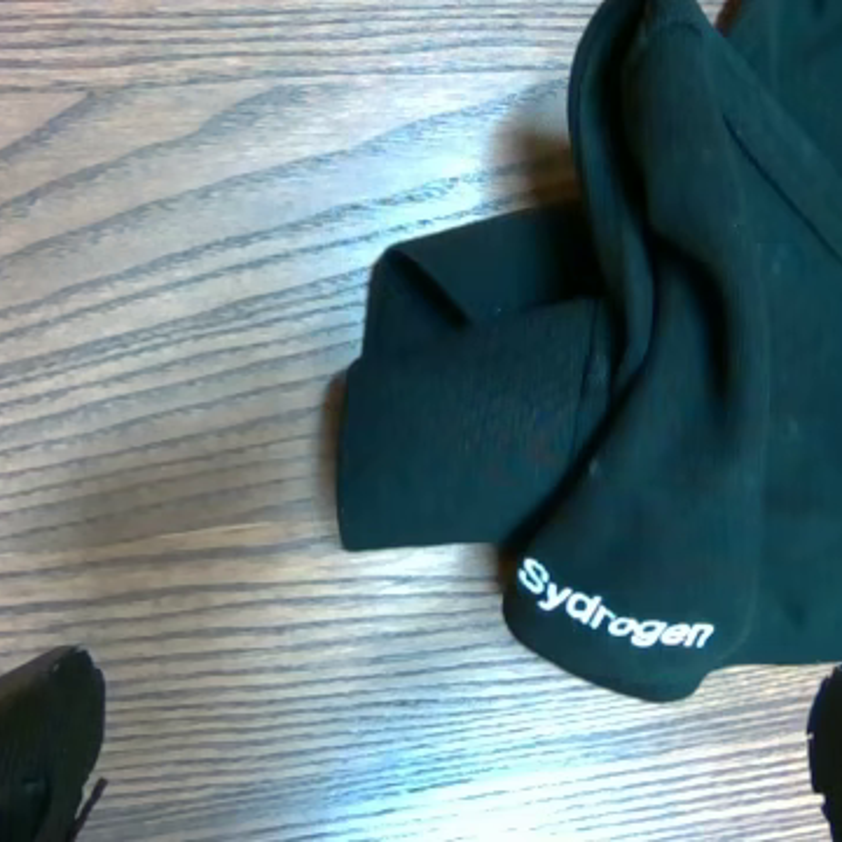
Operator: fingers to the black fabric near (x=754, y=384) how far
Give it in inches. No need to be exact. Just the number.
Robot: 4
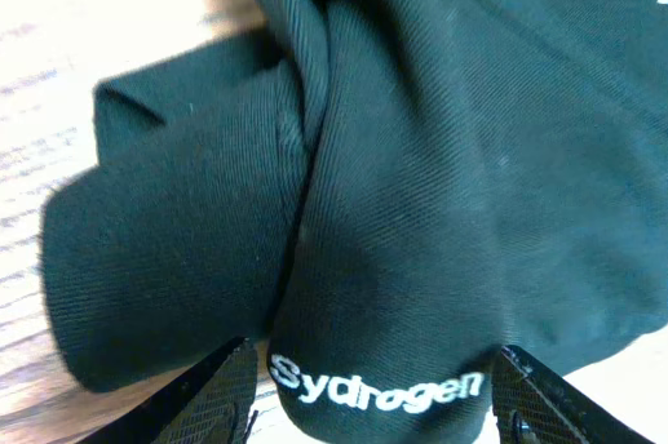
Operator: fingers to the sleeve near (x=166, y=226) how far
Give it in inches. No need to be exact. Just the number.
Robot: 2
